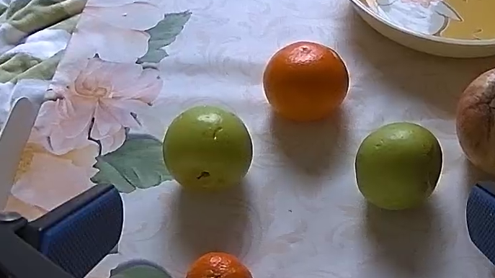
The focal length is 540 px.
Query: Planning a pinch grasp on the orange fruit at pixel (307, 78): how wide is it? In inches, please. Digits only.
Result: 2.2
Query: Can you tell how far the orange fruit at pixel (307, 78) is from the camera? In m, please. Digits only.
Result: 0.340
